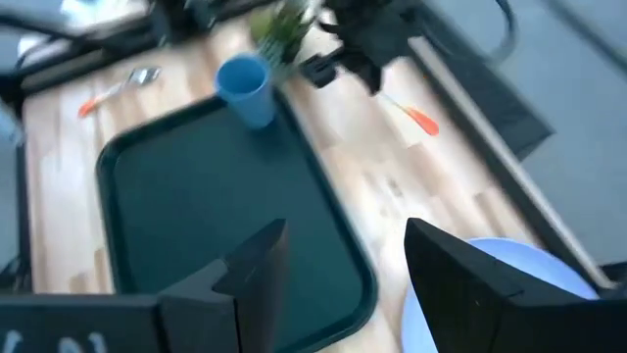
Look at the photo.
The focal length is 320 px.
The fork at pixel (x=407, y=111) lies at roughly 556 millimeters from the camera.
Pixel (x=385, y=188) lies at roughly 503 millimeters from the camera.
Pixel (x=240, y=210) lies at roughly 508 millimeters from the camera.
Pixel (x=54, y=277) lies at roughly 489 millimeters from the camera.
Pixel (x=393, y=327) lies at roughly 423 millimeters from the camera.
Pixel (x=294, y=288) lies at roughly 452 millimeters from the camera.
